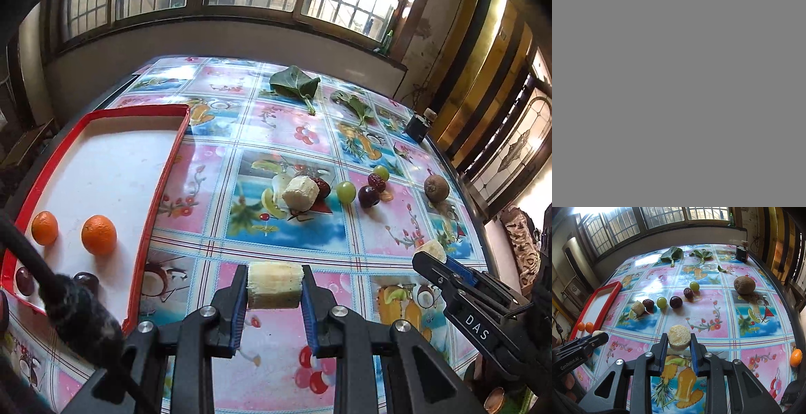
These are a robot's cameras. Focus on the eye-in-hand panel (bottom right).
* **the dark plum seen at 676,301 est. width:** 2.9cm
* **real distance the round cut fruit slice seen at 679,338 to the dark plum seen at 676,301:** 10.9cm
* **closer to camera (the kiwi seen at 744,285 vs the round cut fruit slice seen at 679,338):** the round cut fruit slice
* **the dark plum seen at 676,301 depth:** 20.4cm
